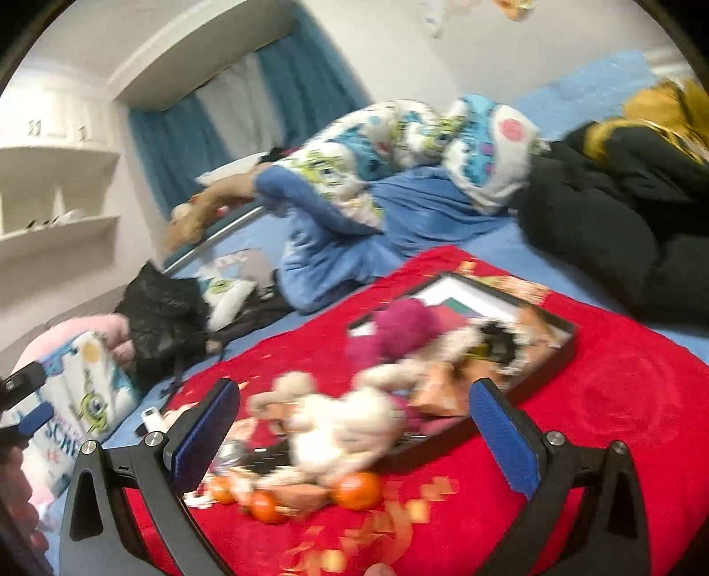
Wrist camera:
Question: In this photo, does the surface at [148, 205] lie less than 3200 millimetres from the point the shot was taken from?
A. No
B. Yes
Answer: B

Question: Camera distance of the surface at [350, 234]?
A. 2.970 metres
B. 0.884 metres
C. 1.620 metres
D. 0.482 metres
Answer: B

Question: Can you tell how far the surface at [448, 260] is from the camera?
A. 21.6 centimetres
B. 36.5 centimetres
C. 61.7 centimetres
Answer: C

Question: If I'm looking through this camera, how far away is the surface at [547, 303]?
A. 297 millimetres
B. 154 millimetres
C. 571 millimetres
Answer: A

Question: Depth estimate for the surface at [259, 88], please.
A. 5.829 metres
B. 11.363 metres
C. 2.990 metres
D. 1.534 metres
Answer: D

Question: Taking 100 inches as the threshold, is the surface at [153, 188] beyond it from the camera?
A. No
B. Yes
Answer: A

